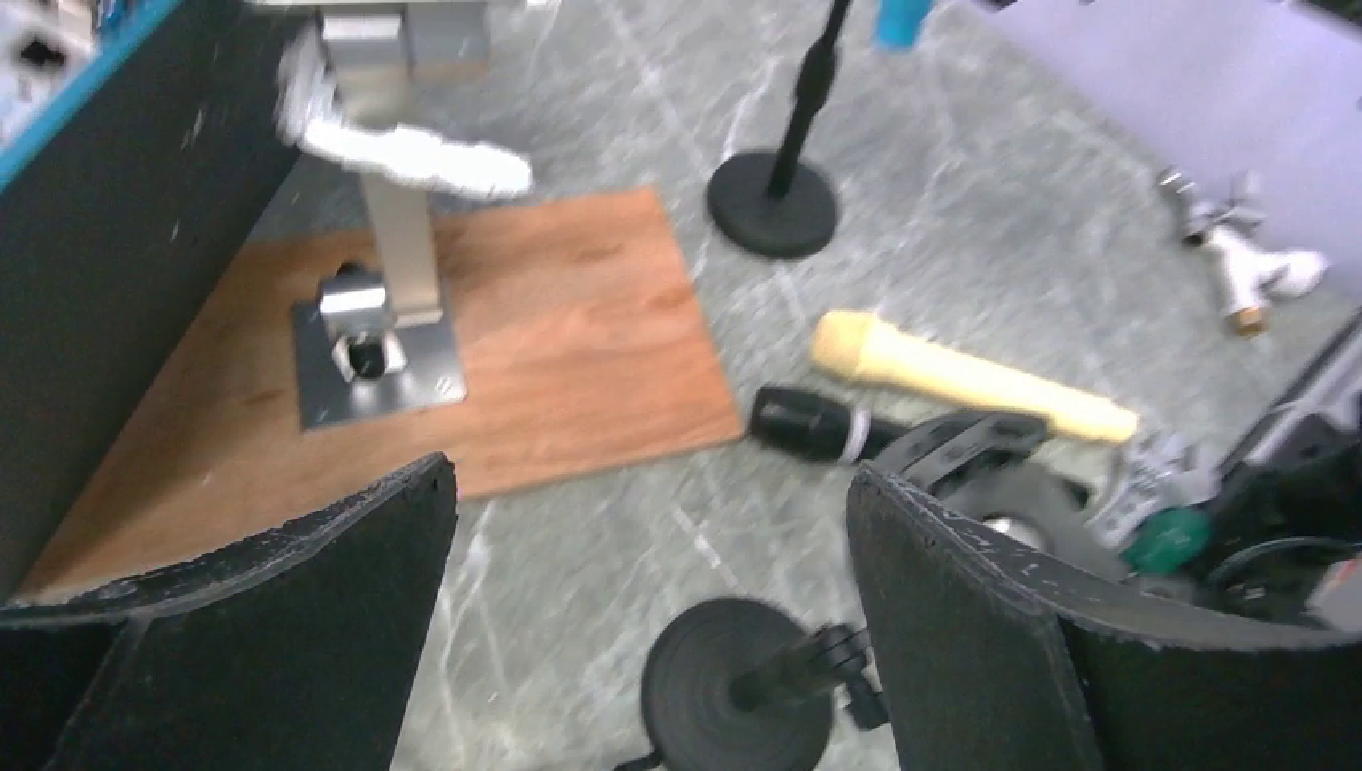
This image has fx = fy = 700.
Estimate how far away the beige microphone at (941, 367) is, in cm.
50.2
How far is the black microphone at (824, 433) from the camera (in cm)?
45.5
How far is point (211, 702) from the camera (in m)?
0.07
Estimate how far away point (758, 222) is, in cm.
54.3
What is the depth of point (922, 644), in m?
0.10
